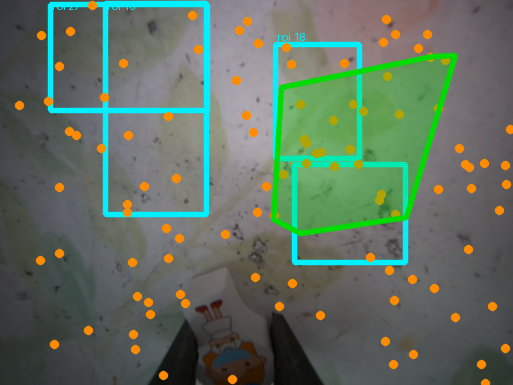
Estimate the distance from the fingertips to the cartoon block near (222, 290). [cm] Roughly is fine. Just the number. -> 3
